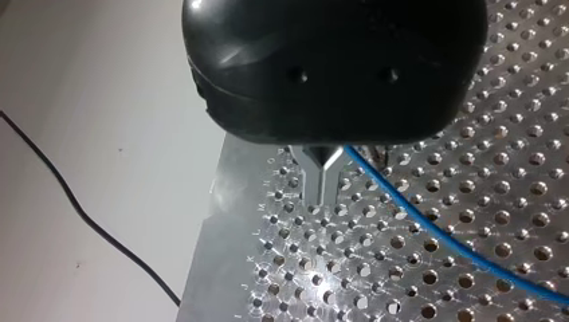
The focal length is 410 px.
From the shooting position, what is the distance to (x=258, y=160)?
33.2 cm

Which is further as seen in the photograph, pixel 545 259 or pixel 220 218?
pixel 220 218

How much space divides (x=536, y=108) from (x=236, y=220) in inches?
8.77

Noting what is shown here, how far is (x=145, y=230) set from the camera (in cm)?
46.7

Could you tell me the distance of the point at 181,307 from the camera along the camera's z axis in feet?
0.99

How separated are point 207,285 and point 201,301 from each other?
0.038 ft

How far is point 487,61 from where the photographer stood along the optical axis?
0.973ft

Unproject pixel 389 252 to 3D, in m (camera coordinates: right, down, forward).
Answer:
(0.065, 0.051, 0.263)

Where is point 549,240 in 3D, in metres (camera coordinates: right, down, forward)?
(0.149, 0.038, 0.233)

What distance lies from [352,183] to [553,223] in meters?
0.12

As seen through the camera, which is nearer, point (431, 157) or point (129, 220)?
point (431, 157)

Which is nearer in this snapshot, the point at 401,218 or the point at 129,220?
the point at 401,218

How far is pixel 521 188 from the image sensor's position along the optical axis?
25.0 centimetres

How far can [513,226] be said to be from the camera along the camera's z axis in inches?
9.58

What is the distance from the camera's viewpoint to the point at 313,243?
285 mm

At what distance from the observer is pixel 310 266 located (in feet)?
0.92

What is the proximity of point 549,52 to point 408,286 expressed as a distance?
189mm
